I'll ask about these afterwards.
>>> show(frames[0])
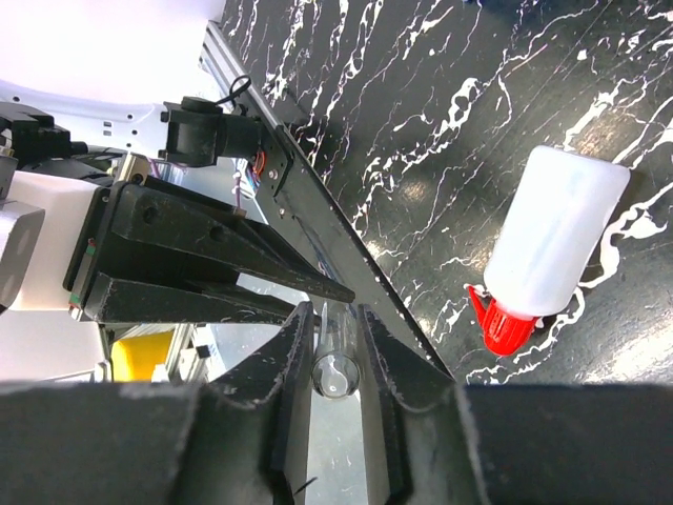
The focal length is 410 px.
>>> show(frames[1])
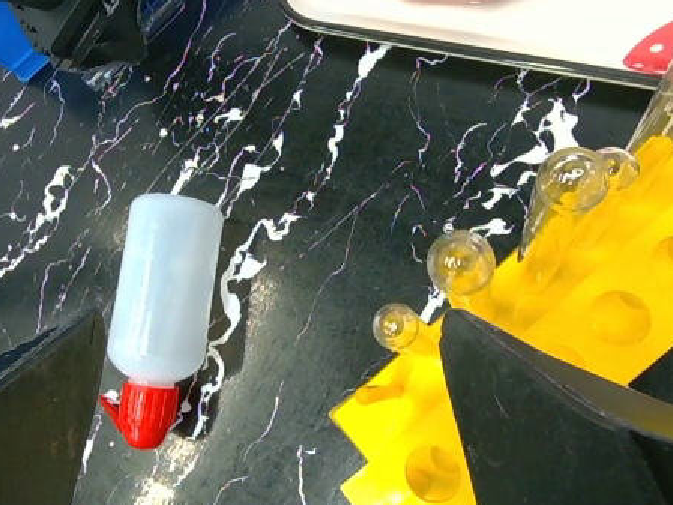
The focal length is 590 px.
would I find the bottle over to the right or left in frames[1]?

Left

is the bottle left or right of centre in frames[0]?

Right

